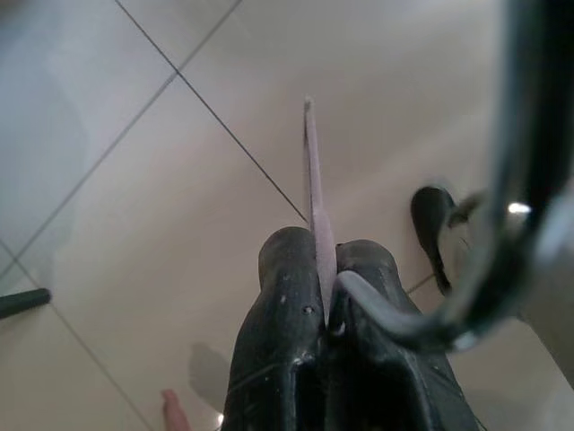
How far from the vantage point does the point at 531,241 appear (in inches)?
3.64

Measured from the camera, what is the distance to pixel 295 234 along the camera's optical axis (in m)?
0.09

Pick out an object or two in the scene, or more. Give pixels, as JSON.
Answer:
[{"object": "grey hanger", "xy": [467, 295]}]

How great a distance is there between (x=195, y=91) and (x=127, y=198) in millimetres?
241

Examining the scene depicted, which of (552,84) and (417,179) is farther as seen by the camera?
(417,179)

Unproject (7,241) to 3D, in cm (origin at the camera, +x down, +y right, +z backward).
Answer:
(5.6, -61.0, -77.7)

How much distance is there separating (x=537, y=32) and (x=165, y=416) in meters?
0.76

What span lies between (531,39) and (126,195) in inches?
28.02

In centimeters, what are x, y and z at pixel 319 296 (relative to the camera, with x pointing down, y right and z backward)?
(1.6, 0.6, -7.1)

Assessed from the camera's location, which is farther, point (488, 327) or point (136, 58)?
point (136, 58)

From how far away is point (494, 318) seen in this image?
0.367 feet

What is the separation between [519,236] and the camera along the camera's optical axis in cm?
9.1

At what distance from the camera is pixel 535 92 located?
7.5cm

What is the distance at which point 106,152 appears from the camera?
685 mm

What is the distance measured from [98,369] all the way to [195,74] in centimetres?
64.5

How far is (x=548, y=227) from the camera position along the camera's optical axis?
0.09 meters

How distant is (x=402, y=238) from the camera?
58.8 cm
